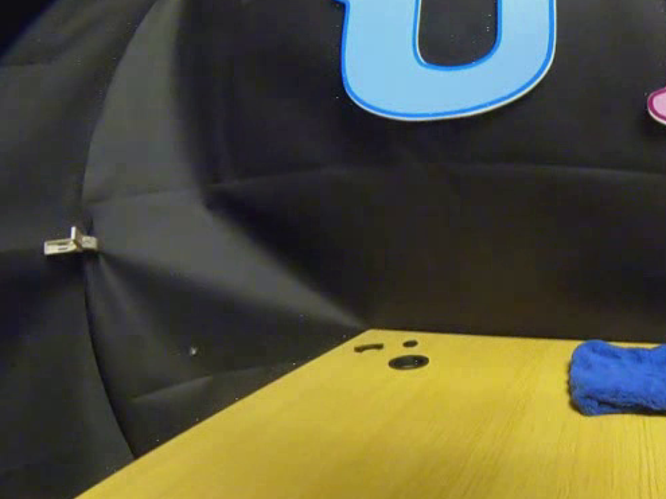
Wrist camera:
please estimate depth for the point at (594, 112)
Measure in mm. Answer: approx. 415 mm
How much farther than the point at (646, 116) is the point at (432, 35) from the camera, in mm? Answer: approx. 120 mm
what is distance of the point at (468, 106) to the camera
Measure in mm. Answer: approx. 491 mm
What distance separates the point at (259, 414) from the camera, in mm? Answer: approx. 448 mm
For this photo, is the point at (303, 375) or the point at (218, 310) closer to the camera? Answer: the point at (303, 375)
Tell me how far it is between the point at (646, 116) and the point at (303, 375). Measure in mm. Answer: approx. 572 mm
